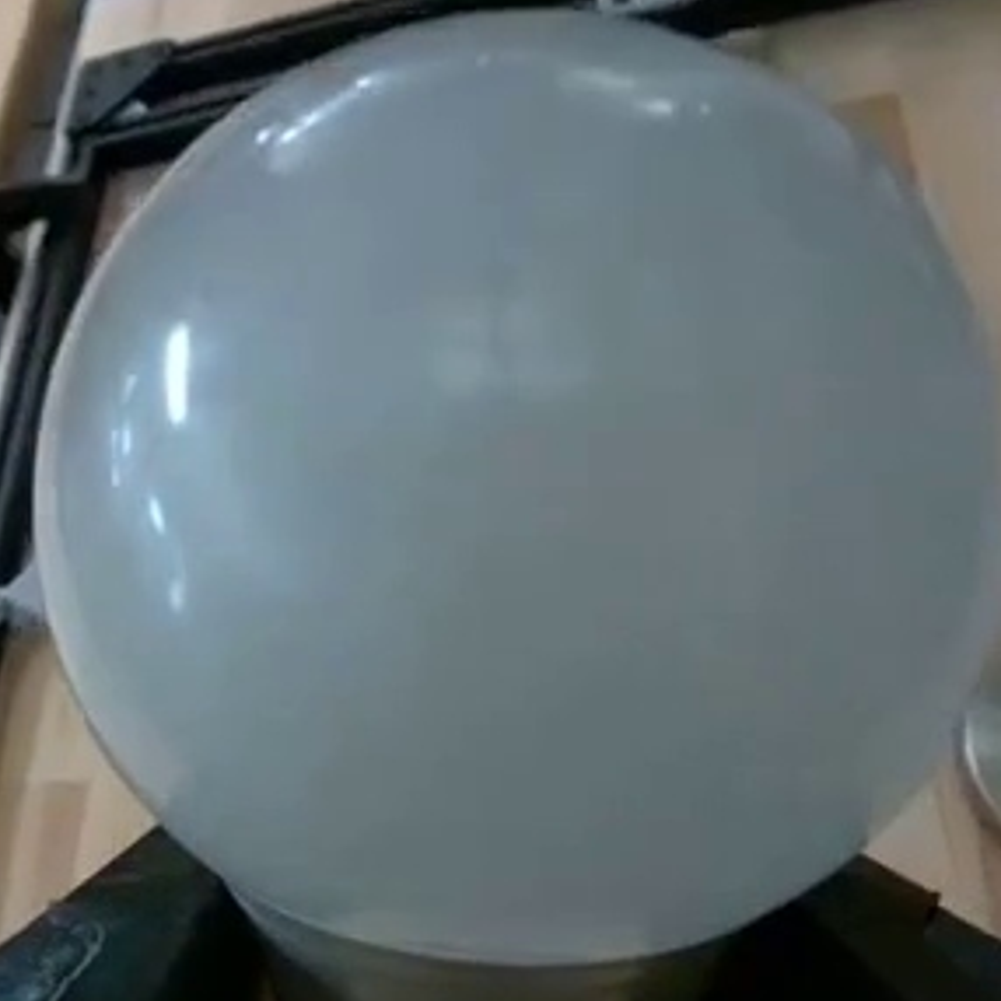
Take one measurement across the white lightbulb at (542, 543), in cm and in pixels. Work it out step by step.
True size ≈ 5.9 cm
Opposite edges: (308, 63), (734, 934)
Size in pixels = √((734 - 308)² + (934 - 63)²) = 970 px
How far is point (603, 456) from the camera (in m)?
0.060
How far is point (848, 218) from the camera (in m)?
0.064
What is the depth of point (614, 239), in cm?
6.2
